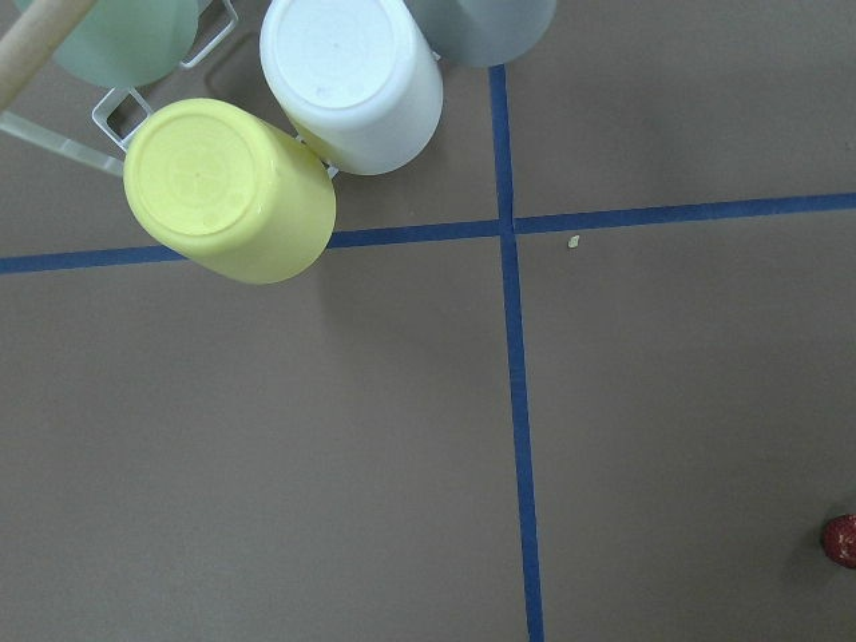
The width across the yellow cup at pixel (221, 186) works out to 58 mm.
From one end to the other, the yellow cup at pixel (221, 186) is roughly 96 mm.
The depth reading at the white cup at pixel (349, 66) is 224 mm.
